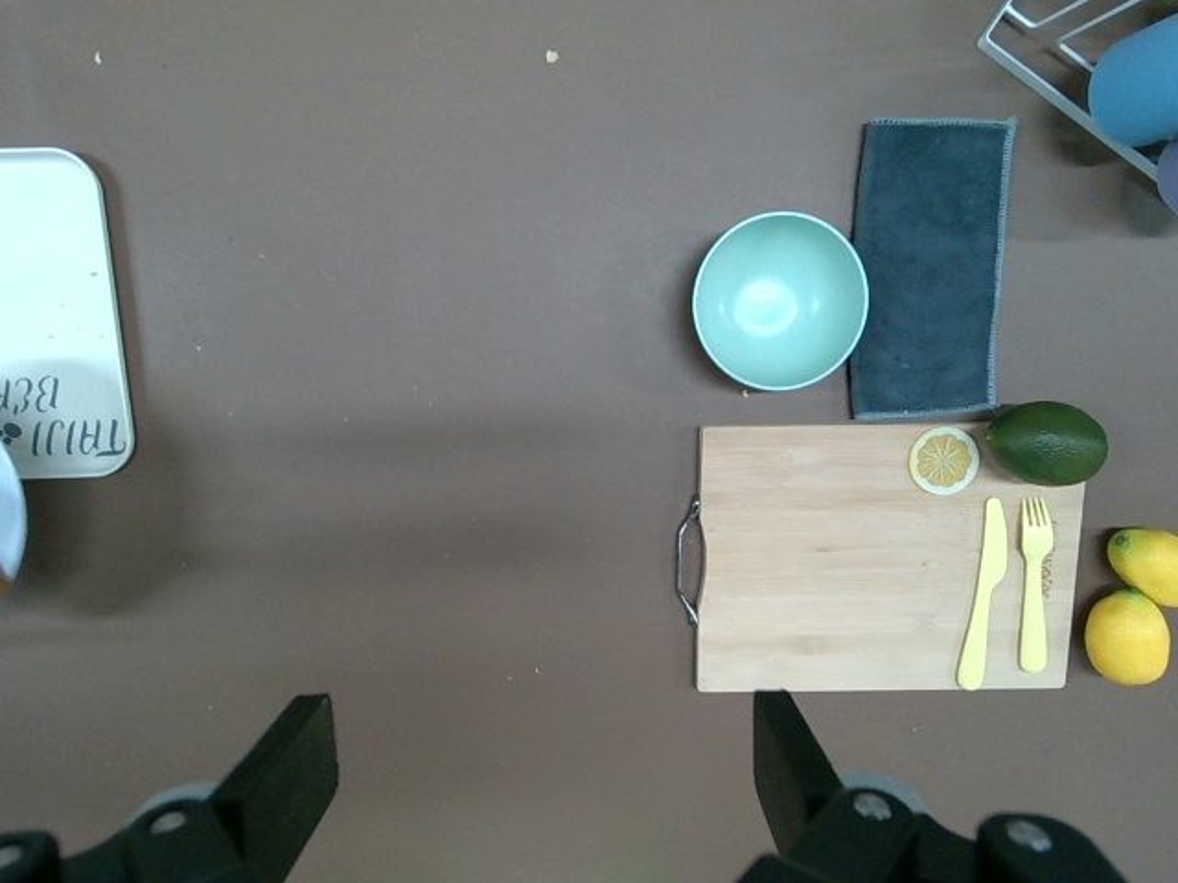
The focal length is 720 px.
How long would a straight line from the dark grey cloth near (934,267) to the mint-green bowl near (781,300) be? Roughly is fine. 131 mm
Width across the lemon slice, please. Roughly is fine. 59 mm
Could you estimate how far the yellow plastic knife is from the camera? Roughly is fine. 614 mm
